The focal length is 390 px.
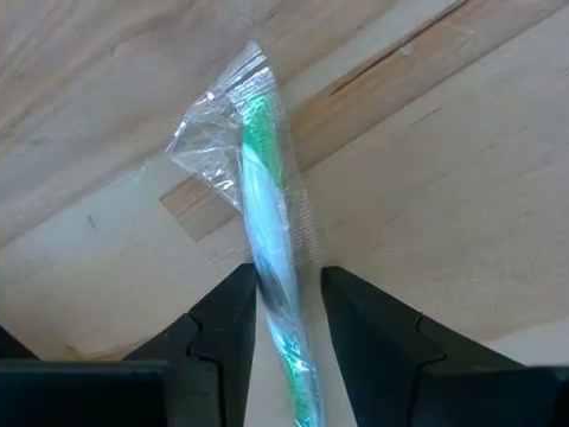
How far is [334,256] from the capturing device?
3.76 inches

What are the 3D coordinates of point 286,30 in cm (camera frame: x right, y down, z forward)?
(0.0, -3.4, 7.3)

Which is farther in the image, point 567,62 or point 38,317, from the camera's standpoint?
point 38,317

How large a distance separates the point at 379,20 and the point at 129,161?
0.06 meters

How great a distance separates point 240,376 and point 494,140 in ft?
0.22

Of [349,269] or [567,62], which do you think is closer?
[567,62]

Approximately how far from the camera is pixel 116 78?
79mm

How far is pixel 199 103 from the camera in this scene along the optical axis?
80 millimetres

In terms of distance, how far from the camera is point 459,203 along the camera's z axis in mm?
86

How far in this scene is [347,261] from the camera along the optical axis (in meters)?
0.10

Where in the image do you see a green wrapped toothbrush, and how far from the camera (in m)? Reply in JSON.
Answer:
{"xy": [270, 225], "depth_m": 0.090}

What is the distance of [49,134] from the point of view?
8.6 centimetres

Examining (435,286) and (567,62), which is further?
(435,286)

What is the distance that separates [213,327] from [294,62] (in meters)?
0.05

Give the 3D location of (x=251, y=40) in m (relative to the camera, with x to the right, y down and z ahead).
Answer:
(-0.006, -0.033, 0.074)

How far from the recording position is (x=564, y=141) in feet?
0.26

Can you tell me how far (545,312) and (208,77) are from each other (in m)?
0.10

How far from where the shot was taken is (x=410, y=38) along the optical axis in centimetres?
7.2
